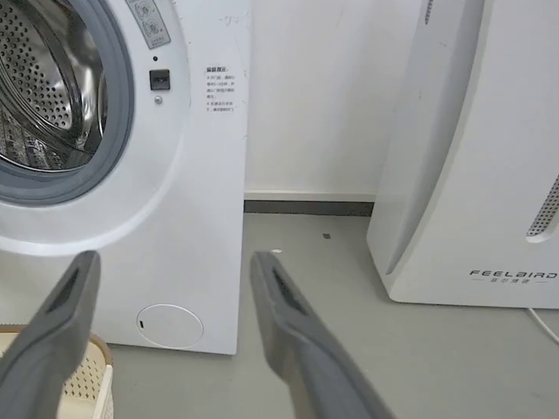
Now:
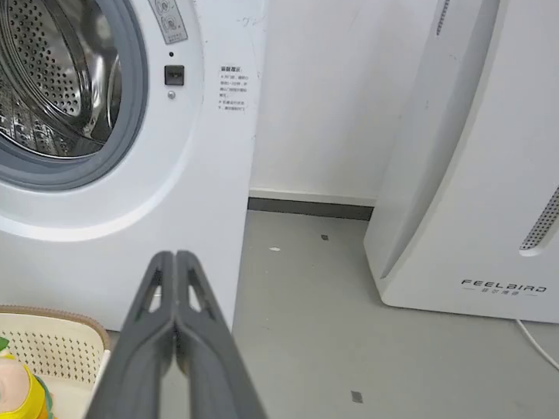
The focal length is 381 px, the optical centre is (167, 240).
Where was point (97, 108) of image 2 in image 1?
[88, 120]
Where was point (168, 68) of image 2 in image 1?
[153, 73]
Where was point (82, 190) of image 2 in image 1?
[75, 202]
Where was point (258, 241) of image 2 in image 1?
[258, 244]
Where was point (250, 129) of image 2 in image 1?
[240, 129]
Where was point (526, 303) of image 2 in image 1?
[537, 290]
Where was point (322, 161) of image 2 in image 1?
[319, 160]
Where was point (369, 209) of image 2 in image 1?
[369, 204]
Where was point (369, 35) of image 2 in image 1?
[357, 30]
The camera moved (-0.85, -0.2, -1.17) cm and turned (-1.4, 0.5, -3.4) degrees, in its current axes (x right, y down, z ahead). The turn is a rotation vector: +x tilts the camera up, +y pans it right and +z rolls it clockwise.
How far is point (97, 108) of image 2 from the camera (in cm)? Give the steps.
In image 1: (88, 120)
Lens distortion: small
With the camera's turn undone = (88, 120) rotated by (1.4, -0.5, 3.4) degrees = (91, 105)
Parallax in x = 91 - 97 = -6 px, too small to triangulate
Estimated depth ≈ 86.7 cm
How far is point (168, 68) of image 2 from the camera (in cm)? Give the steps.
In image 1: (153, 73)
Lens distortion: small
With the camera's turn undone = (153, 73) rotated by (1.4, -0.5, 3.4) degrees = (160, 61)
Parallax in x = 160 - 168 = -8 px, too small to triangulate
Estimated depth ≈ 42.9 cm
